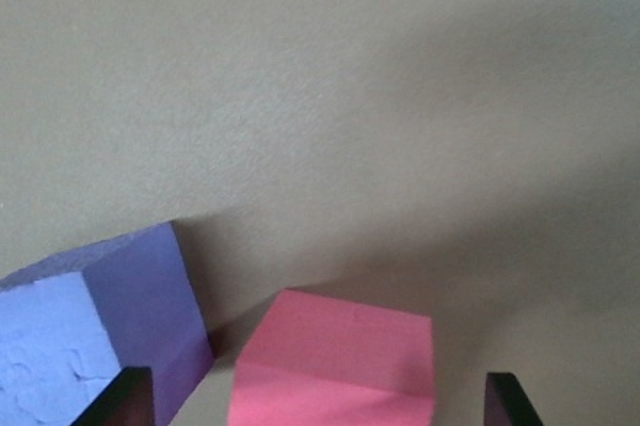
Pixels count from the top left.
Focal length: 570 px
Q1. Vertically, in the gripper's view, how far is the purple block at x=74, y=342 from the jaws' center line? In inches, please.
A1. 0.6 inches up

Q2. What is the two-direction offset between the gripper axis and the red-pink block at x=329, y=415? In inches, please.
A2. 0.1 inches right / 0.2 inches down

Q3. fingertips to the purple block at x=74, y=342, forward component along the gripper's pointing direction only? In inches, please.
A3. 0.3 inches

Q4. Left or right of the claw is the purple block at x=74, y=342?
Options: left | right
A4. left

